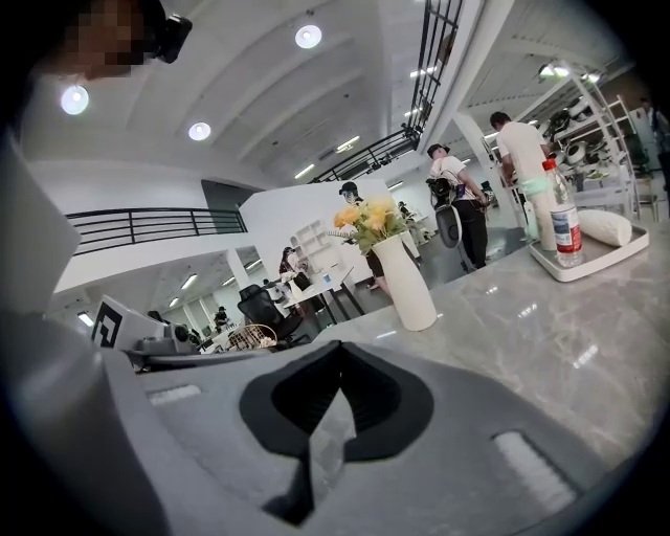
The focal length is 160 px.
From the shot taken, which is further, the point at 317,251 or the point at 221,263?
the point at 221,263

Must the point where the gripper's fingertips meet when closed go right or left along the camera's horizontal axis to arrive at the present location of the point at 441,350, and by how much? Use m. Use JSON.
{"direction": "right", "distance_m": 0.214}

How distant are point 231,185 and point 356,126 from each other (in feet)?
19.843

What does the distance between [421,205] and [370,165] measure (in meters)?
2.321

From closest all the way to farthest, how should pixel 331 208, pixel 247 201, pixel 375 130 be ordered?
pixel 331 208 < pixel 247 201 < pixel 375 130

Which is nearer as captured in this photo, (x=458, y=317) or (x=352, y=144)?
(x=458, y=317)

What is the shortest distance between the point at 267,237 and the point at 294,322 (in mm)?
3121

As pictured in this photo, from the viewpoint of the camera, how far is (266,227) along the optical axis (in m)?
4.299

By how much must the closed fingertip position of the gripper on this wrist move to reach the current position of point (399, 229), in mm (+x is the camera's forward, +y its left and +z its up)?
(246, -150, 133)

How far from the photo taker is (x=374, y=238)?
1.167ft

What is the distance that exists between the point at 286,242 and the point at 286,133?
479.3 centimetres

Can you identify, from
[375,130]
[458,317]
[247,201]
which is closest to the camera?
[458,317]

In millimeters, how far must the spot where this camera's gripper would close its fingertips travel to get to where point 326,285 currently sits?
1556

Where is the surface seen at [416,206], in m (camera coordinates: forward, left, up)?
(5.244, -2.842, 2.088)

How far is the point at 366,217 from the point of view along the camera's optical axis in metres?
0.356

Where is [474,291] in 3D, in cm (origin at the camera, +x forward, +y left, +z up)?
(36.2, -38.5, -7.8)

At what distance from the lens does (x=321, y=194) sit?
3.648m

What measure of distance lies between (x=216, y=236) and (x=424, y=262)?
5.155 metres

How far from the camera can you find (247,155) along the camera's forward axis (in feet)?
17.248

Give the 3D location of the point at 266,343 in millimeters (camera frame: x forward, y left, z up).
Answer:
(1383, 706, -788)

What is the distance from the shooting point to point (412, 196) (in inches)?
204.48

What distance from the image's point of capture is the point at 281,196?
3.977 metres

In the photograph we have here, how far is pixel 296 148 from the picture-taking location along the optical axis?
6.101 meters

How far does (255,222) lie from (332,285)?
4038 mm

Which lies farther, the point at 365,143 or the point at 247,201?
the point at 365,143

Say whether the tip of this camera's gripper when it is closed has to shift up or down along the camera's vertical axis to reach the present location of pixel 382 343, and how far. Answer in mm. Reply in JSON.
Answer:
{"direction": "down", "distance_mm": 157}

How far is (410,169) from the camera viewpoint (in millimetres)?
4363
